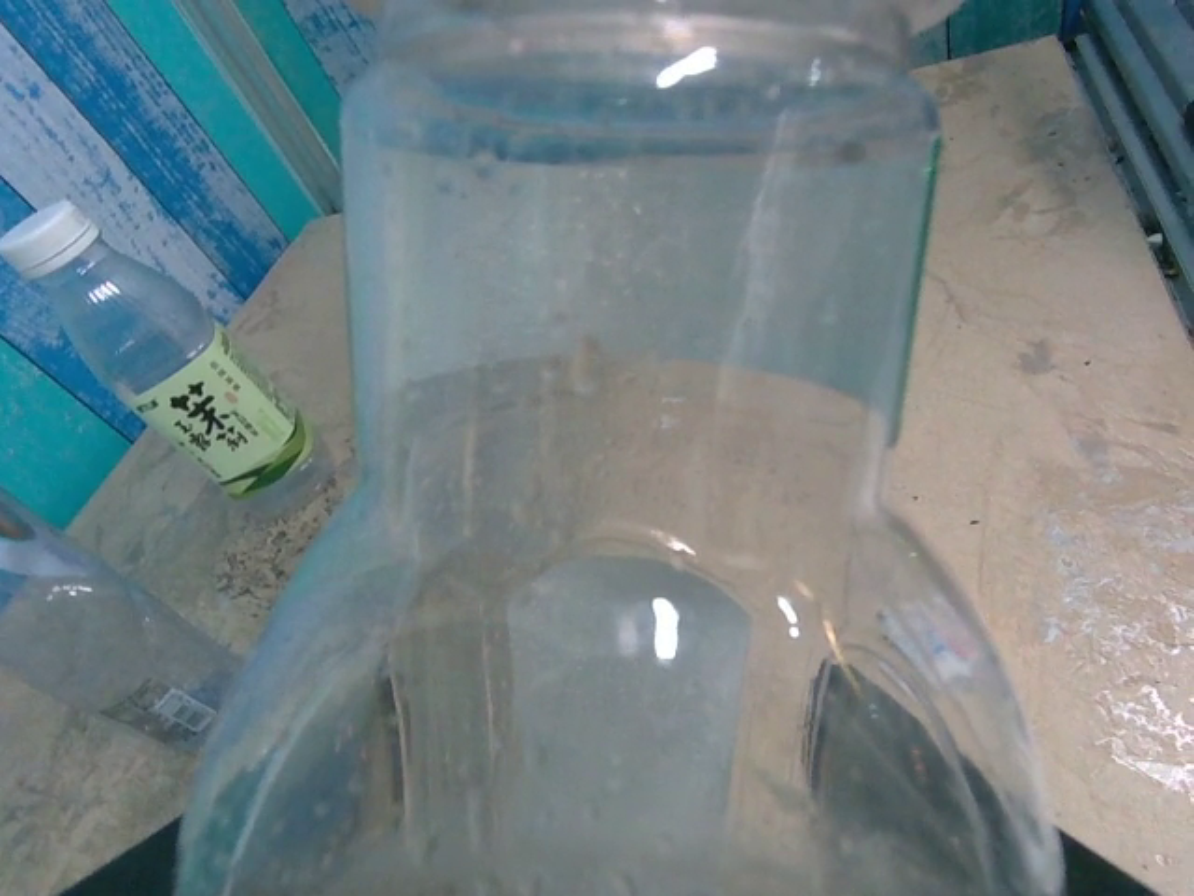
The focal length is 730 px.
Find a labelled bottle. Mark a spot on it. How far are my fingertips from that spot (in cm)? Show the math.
Where the fingertips would meet: pixel (605, 702), depth ≈ 9.5 cm
Labelled bottle: pixel (146, 336), depth ≈ 36.3 cm
Ahead = object depth - fingertip depth = 36.3 - 9.5 = 26.8 cm
Right of the fingertips ≈ -22.9 cm
Down from the fingertips ≈ -8.9 cm
Distance = √(ahead² + right² + down²) = √(26.8² + (-22.9)² + (-8.9)²) = 36.4 cm
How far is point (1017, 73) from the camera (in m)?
0.50
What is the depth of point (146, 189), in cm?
64.4
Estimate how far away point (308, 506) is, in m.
0.46
